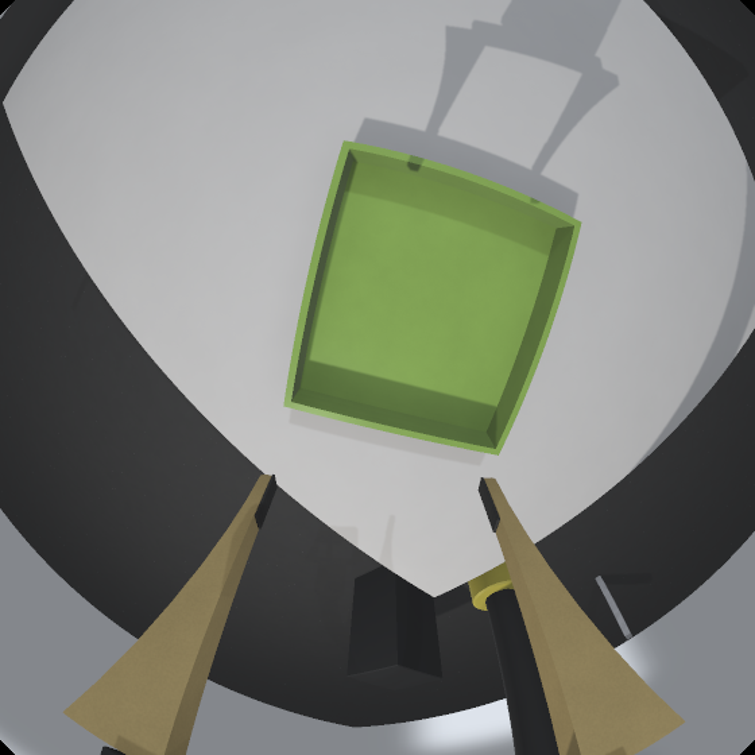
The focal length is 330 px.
Measured sideways from the fingers, the position of the tray at column 426, row 299 is 41 mm right.
The gap from the gripper tips to the point at column 471, row 446 is around 182 mm.
To bring the fingertips to the point at column 169, row 328, the gripper must move 218 mm left, 29 mm up and 183 mm forward.
Measured against the claw, the point at column 686, row 213 lies right.
